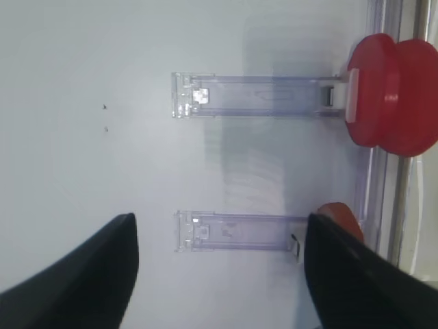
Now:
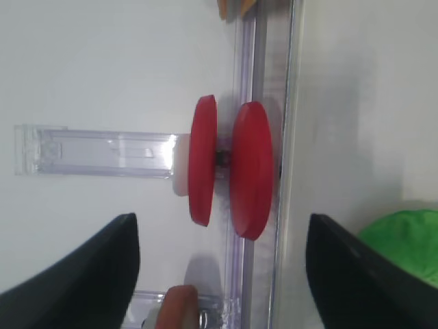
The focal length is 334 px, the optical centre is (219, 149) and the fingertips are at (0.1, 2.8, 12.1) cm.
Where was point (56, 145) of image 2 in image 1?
[204, 91]
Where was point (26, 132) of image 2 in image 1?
[180, 79]
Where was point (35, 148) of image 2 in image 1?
[188, 93]
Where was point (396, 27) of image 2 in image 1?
out of view
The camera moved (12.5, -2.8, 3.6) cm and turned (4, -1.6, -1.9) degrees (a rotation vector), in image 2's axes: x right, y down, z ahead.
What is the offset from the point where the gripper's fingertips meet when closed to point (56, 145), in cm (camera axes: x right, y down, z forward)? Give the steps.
Match in image 1: (204, 91)
Lens distortion: small
Corrected for the turn = (204, 91) rotated by (-4, 1.6, 1.9) degrees = (215, 114)
Parallax in x = 215 - 56 = 159 px
Pixels from centre = 215 - 219 = -4 px
Depth = (focal length × move right - pixels from centre × move ahead) / parallax = (334 × 12.5 - (-4) × 3.6) / 159 = (4175 - (-14.4)) / 159 = 4189.4 / 159 = 26.3 cm
Right of the camera = (x - centre x) × depth / focal length = (56 - 219) × 26.3 / 334 = -12.8 cm
Down from the camera = (y - centre y) × depth / focal length = (145 - 149) × 26.3 / 334 = -0.3 cm
From the fingertips = (right, down, depth) - fingertips = (-12.8, -0.3, 26.3) - (0.1, 2.8, 12.1) = (-12.9, -3.1, 14.2) cm
If I closed now, would that point be between the fingertips? no
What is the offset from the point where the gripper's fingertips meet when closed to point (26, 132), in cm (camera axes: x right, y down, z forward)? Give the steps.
Match in image 1: (180, 79)
Lens distortion: small
Corrected for the turn = (180, 79) rotated by (-4, 1.6, 1.9) degrees = (192, 102)
Parallax in x = 192 - 26 = 166 px
Pixels from centre = 192 - 219 = -27 px
Depth = (focal length × move right - pixels from centre × move ahead) / parallax = (334 × 12.5 - (-27) × 3.6) / 166 = (4175 - (-97.2)) / 166 = 4272.2 / 166 = 25.7 cm
Right of the camera = (x - centre x) × depth / focal length = (26 - 219) × 25.7 / 334 = -14.9 cm
Down from the camera = (y - centre y) × depth / focal length = (132 - 149) × 25.7 / 334 = -1.3 cm
From the fingertips = (right, down, depth) - fingertips = (-14.9, -1.3, 25.7) - (0.1, 2.8, 12.1) = (-15.0, -4.1, 13.6) cm
If I closed now, would that point be between the fingertips? no
